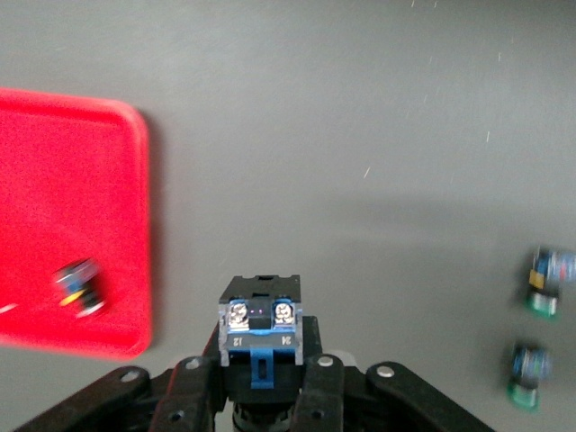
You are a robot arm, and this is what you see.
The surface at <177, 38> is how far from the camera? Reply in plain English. Its depth is about 37.9 cm.
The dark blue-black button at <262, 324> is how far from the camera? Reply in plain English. Its depth is about 11.6 cm.
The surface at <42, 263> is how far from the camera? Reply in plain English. Its depth is about 46.9 cm.
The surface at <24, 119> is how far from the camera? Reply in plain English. Its depth is about 41.1 cm.
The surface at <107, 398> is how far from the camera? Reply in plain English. Its depth is about 9.9 cm.
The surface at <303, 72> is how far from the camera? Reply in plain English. Its depth is about 38.3 cm.
